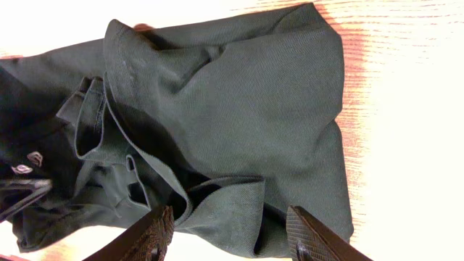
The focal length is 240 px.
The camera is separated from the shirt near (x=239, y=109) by 16.8 centimetres.
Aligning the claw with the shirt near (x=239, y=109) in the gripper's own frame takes 0.6 centimetres right and 1.5 centimetres up.
